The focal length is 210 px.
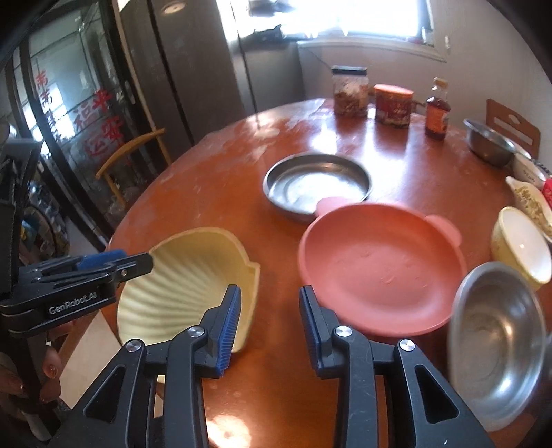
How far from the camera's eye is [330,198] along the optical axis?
8.52 inches

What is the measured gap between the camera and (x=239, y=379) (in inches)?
5.35

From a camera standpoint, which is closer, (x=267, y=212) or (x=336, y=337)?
(x=336, y=337)

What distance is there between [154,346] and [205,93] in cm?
111.9

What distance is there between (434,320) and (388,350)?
92 mm

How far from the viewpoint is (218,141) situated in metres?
0.461

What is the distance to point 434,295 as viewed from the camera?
0.456 ft

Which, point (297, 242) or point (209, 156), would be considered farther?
point (209, 156)

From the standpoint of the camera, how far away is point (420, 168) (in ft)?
0.918

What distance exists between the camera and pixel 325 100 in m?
0.620

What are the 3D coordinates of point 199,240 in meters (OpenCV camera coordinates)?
(-0.076, 0.005, 0.212)

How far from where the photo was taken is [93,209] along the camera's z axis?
115.4 cm

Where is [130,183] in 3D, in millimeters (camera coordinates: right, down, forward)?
(-1152, -419, 1406)

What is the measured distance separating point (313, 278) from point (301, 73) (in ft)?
4.657

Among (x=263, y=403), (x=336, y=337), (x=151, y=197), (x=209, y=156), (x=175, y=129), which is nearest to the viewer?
(x=336, y=337)

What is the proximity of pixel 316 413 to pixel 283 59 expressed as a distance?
1.350 metres

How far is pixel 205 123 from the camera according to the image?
1006 millimetres

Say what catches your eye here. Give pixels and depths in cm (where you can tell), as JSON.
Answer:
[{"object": "pink plate", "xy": [380, 269], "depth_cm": 17.8}, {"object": "steel pan", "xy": [317, 183], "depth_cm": 28.3}, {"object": "steel bowl", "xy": [497, 345]}, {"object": "round red-brown table", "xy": [214, 179], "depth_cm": 33.4}, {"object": "small yellow bowl", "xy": [521, 248]}]
